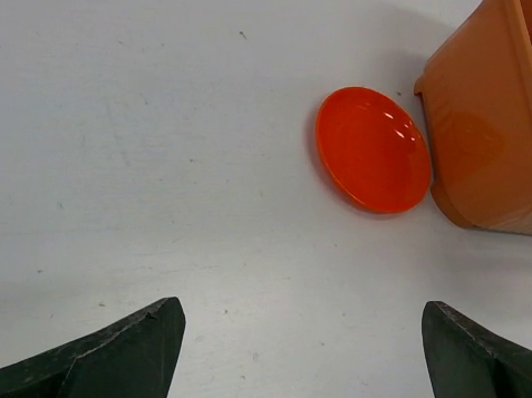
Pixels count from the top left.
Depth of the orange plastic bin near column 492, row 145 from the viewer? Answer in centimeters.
Approx. 43.3 cm.
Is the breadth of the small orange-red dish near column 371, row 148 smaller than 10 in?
Yes.
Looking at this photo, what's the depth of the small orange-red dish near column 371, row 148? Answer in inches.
Approx. 19.2 in.
